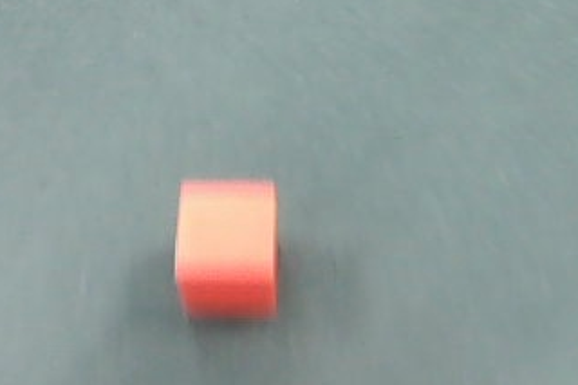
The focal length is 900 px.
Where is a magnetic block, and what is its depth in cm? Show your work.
Pixel: (226, 217)
Edge pixels: (176, 249), (277, 249)
Size in pixels = 277 − 176 = 101 px
Physical size ≈ 3.5 cm
Depth = focal length × physical size ÷ size in pixels = 900 × 3.5 ÷ 101 = 31.2 cm
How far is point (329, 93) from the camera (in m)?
0.385
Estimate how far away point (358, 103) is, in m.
0.381
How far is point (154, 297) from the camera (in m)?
0.342
